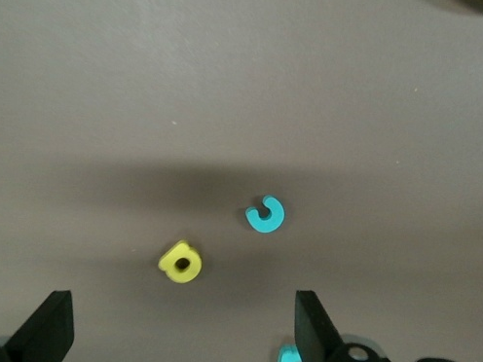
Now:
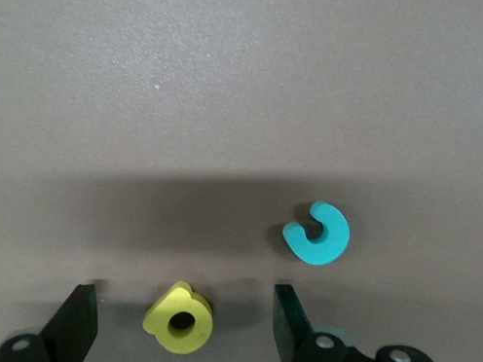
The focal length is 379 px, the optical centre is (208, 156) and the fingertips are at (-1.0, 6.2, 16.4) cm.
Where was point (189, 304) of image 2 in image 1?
[187, 253]
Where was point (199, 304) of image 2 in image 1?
[193, 253]
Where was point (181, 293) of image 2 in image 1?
[183, 247]
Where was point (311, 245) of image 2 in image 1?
[261, 221]
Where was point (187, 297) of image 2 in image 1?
[186, 249]
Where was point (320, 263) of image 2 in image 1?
[266, 231]
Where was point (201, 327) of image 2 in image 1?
[194, 267]
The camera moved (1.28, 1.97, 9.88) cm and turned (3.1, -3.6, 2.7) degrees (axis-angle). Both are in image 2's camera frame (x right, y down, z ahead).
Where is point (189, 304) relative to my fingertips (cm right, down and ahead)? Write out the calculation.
Match in image 1: (187, 253)
Lens distortion: small
Corrected for the turn = (187, 253) rotated by (-3.1, 3.6, -2.7) degrees = (216, 275)
Disparity in y = 275 - 304 = -29 px
Pixels from centre = 275 - 156 = 119 px
Depth = (focal length * move down - pixels from centre * move ahead) / disparity = (379 * 1.97 - 119 * 9.88) / (-29) = (746.63 - 1175.72) / (-29) = -429.09 / (-29) = 14.8 cm
Right of the camera = (x - centre x) * depth / focal length = (189 - 208) * 14.8 / 379 = -0.7 cm
Down from the camera = (y - centre y) * depth / focal length = (304 - 156) * 14.8 / 379 = 5.8 cm
From the fingertips = (right, down, depth) - fingertips = (-0.7, 5.8, 14.8) - (-1.0, 6.2, 16.4) = (0.3, -0.4, -1.6) cm
Between the fingers? yes
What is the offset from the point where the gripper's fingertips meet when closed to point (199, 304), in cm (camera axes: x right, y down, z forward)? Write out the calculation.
Match in image 1: (193, 253)
Lens distortion: small
Corrected for the turn = (193, 253) rotated by (-3.1, 3.6, -2.7) degrees = (222, 275)
Disparity in y = 275 - 304 = -29 px
Pixels from centre = 275 - 156 = 119 px
Depth = (focal length * move down - pixels from centre * move ahead) / disparity = (379 * 1.97 - 119 * 9.88) / (-29) = (746.63 - 1175.72) / (-29) = -429.09 / (-29) = 14.8 cm
Right of the camera = (x - centre x) * depth / focal length = (199 - 208) * 14.8 / 379 = -0.4 cm
Down from the camera = (y - centre y) * depth / focal length = (304 - 156) * 14.8 / 379 = 5.8 cm
From the fingertips = (right, down, depth) - fingertips = (-0.4, 5.8, 14.8) - (-1.0, 6.2, 16.4) = (0.6, -0.4, -1.6) cm
Between the fingers? yes
